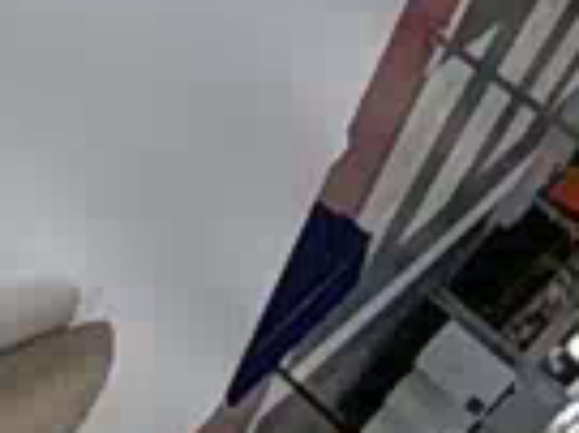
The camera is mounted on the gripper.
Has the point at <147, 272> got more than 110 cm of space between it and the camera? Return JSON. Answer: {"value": false}
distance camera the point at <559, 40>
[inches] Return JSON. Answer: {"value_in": 222.1}
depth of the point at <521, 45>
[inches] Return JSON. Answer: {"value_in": 196.9}
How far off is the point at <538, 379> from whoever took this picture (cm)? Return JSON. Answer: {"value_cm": 889.5}
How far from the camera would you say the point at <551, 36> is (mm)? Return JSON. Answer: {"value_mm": 5346}
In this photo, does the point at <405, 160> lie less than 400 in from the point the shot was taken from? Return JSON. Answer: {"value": true}
